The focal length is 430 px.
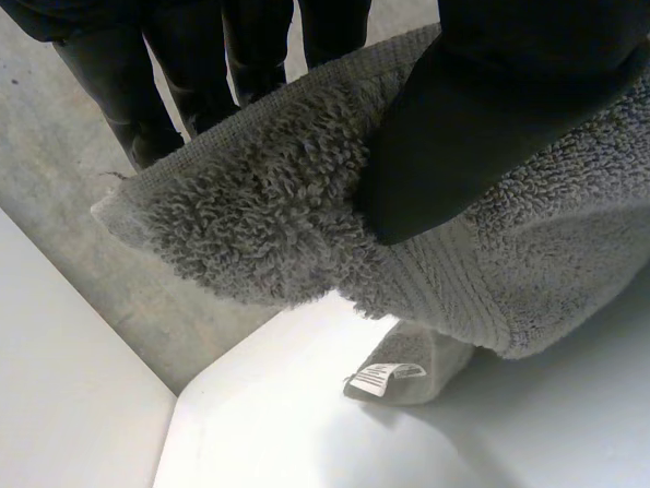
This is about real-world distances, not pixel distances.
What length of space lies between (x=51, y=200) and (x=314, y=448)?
496mm

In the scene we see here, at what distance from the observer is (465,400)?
273 mm

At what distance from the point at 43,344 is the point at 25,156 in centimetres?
26.8

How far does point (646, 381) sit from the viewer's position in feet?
0.69

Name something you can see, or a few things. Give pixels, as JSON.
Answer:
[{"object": "white label", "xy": [386, 372]}]

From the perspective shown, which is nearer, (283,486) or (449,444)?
(449,444)

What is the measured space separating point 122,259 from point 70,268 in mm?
72

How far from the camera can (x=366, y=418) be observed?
1.041 ft

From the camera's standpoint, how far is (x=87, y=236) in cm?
59.6

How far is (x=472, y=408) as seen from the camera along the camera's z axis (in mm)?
263

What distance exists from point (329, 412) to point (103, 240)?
1.407 feet

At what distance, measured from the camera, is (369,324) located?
43.8cm

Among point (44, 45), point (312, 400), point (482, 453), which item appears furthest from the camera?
point (44, 45)

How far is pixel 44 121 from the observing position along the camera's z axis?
1.851ft

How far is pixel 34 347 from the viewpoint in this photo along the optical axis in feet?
1.45

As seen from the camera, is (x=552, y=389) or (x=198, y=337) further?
(x=198, y=337)

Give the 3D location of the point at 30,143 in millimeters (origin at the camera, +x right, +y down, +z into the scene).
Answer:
(-394, -134, 564)

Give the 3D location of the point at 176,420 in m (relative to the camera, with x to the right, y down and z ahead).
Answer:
(-0.196, 0.234, 0.555)
